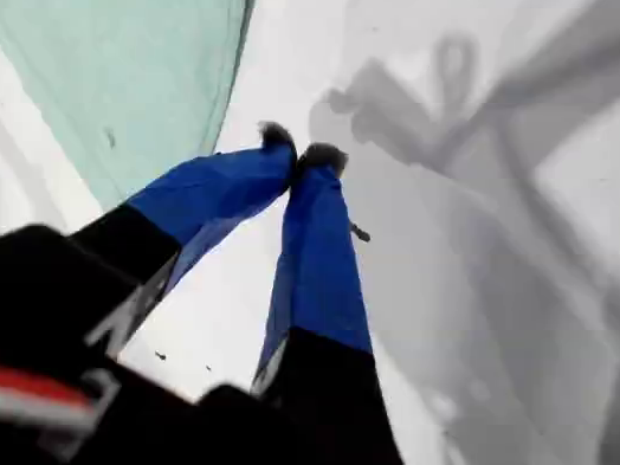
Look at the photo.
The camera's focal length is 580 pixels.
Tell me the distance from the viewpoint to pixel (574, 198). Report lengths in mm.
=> 141 mm
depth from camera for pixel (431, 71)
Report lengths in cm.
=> 16.0 cm
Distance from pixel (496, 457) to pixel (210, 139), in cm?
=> 16.0 cm
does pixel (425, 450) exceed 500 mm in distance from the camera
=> no
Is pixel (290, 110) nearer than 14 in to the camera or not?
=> yes
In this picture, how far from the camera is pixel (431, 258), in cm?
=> 17.8 cm
